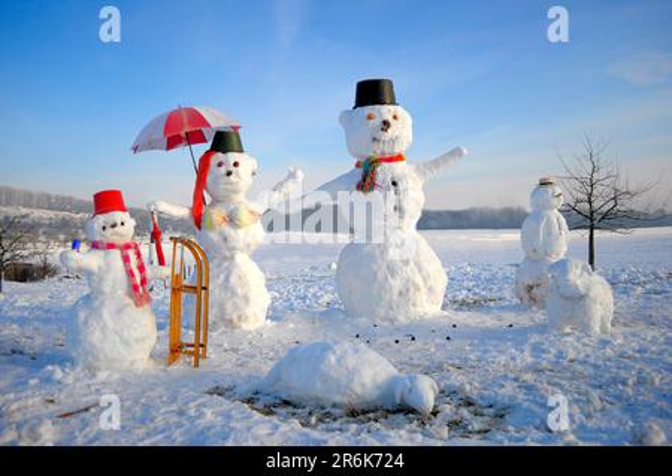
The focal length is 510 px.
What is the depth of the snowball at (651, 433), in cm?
326.1
